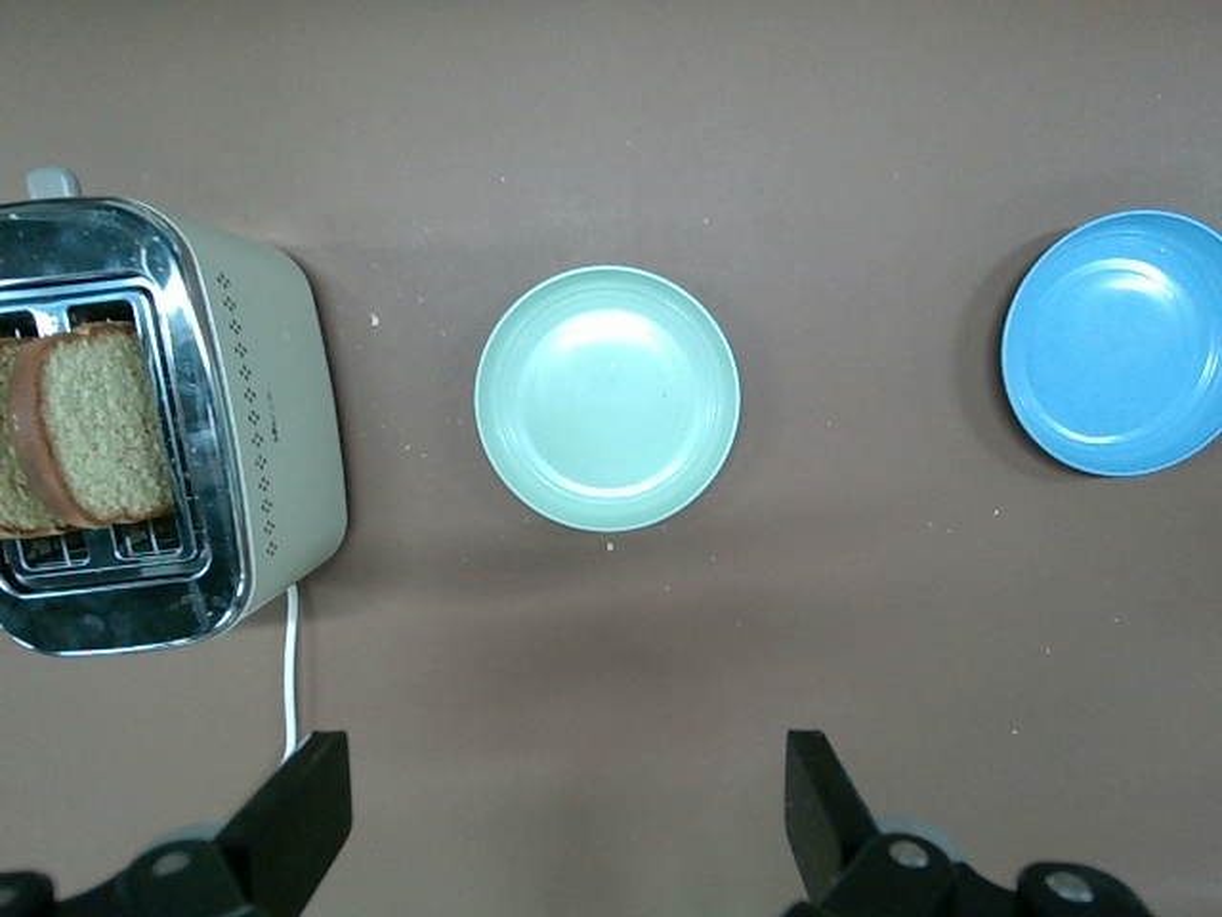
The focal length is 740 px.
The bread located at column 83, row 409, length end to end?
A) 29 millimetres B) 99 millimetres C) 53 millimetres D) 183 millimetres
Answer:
B
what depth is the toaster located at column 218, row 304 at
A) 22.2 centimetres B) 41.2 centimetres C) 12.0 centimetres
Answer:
B
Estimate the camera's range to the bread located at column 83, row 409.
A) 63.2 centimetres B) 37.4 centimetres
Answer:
B
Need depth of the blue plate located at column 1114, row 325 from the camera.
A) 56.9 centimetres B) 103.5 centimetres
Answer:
A
